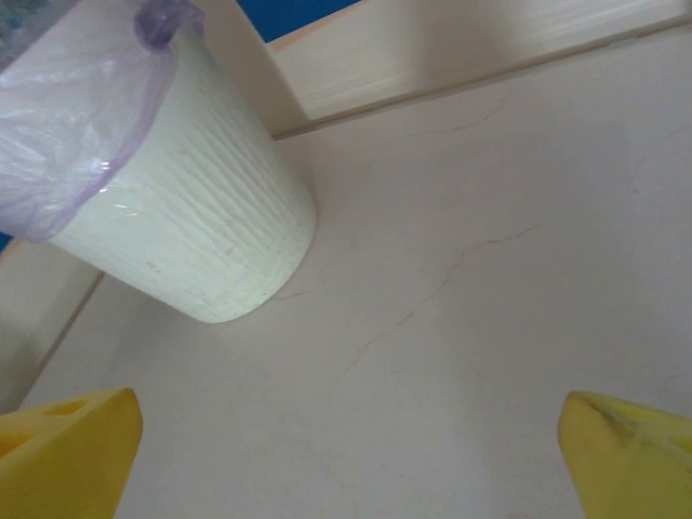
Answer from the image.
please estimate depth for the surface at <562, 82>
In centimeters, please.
43.9 centimeters

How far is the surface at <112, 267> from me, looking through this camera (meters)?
0.403 meters

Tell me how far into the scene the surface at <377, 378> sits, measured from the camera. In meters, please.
0.352 meters

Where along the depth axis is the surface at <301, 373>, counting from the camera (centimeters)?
39.6 centimeters

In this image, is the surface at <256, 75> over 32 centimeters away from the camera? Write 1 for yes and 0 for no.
1

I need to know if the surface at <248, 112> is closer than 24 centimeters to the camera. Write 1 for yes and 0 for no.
0

